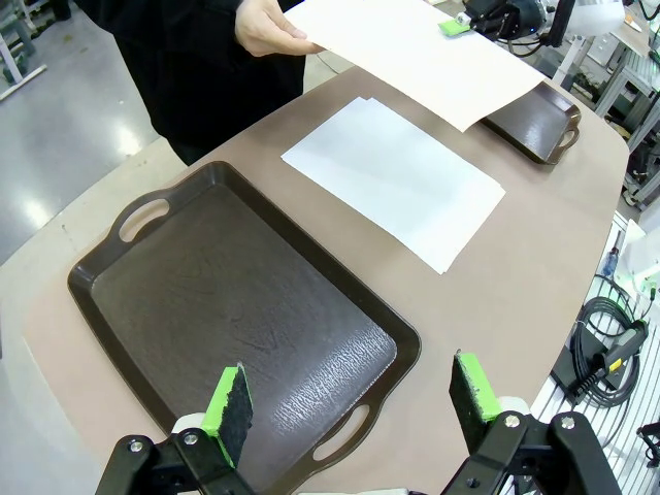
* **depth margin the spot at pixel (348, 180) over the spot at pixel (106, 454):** 21 centimeters.
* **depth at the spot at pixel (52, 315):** 42 centimeters.
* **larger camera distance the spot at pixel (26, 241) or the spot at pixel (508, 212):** The spot at pixel (26, 241).
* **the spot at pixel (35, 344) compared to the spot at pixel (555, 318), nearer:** The spot at pixel (35, 344).
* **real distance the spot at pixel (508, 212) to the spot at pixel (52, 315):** 71 centimeters.
